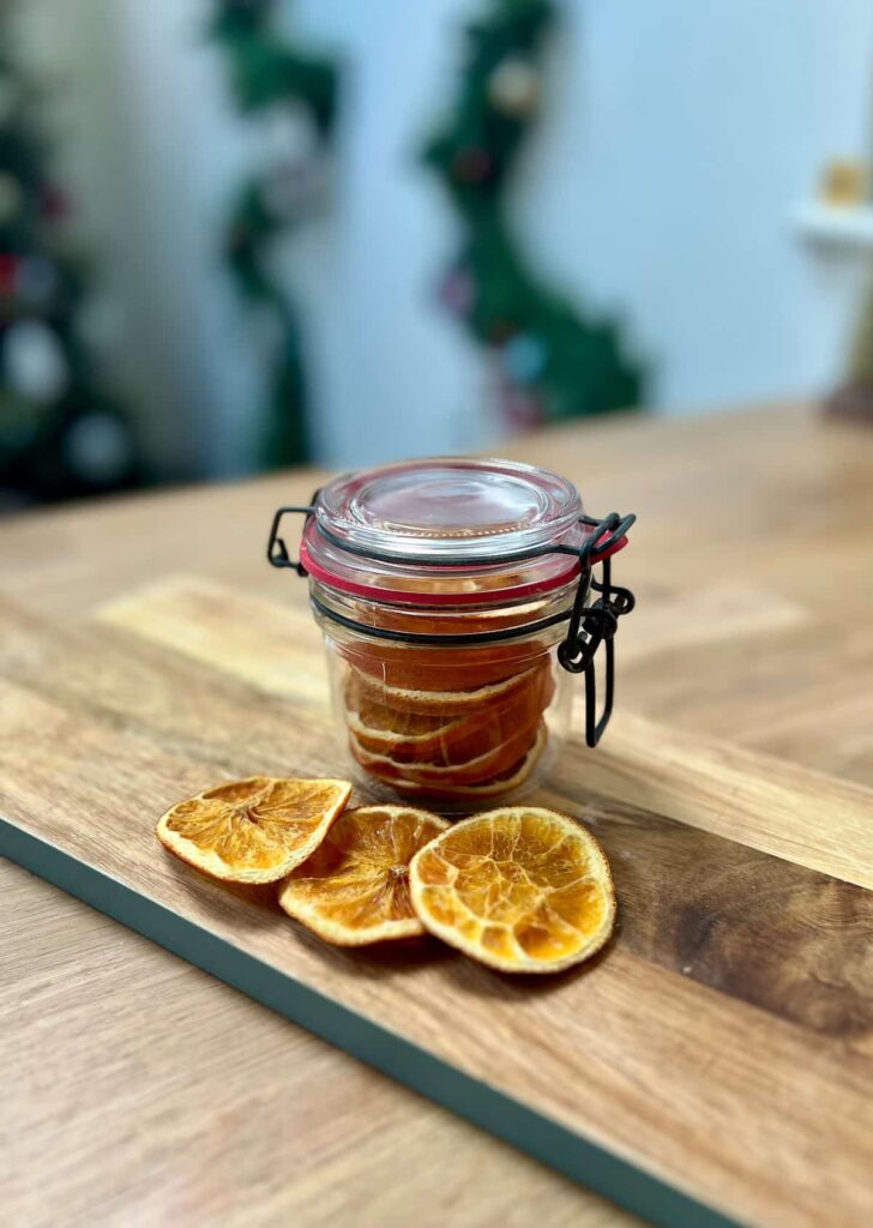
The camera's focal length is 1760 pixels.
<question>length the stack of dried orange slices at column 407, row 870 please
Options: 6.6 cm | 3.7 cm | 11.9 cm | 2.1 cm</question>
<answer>11.9 cm</answer>
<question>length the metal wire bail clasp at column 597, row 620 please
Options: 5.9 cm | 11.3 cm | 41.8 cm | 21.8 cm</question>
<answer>5.9 cm</answer>
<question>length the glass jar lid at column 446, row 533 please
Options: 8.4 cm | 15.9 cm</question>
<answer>8.4 cm</answer>
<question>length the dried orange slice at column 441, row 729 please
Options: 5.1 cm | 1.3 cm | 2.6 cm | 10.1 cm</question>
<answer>5.1 cm</answer>
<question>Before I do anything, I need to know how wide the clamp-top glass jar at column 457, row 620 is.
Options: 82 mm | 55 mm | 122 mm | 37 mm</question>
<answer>82 mm</answer>
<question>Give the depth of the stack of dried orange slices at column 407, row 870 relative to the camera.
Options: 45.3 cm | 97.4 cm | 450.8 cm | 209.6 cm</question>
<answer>45.3 cm</answer>
